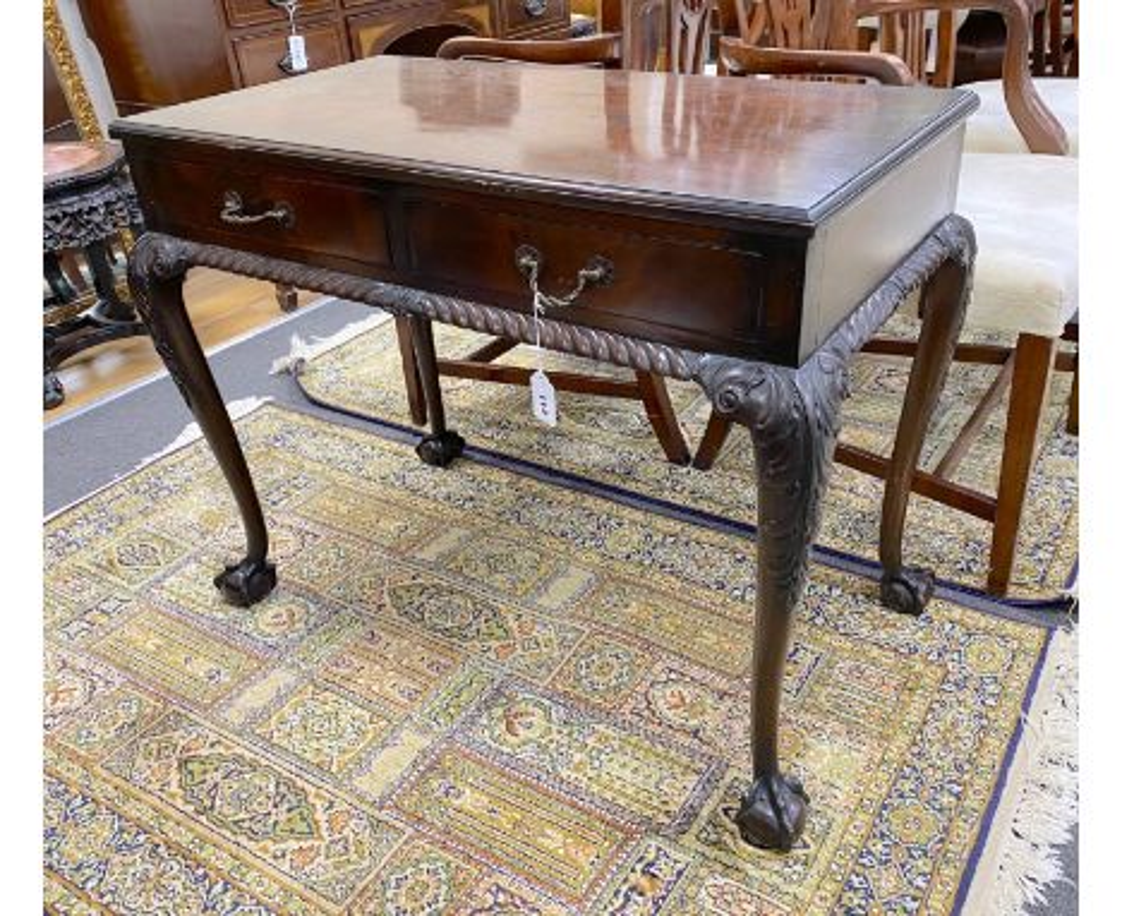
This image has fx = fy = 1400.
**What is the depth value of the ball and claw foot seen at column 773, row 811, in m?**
1.75

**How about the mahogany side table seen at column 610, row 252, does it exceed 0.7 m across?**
Yes

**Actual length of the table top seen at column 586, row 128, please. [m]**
1.02

